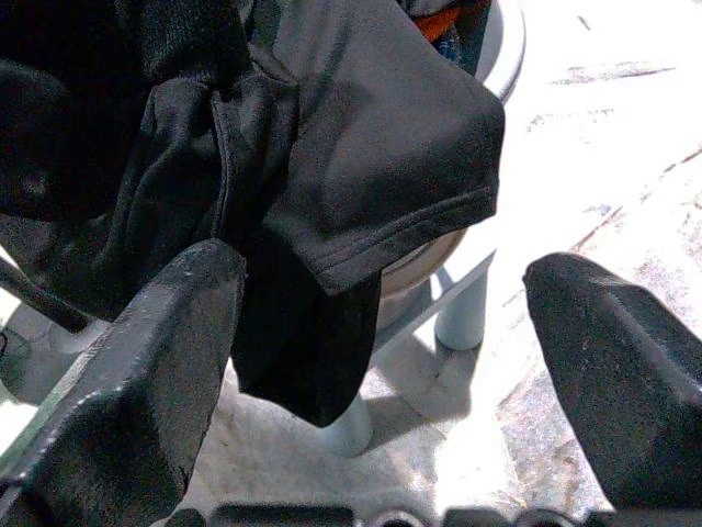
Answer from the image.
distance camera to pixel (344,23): 0.245 m
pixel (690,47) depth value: 1.060 m
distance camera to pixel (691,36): 1.082 m
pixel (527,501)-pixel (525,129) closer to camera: pixel (527,501)
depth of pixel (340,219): 0.199 m
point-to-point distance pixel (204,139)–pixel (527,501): 0.639 m
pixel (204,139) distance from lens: 0.170 m
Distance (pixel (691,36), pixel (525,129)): 0.544 m
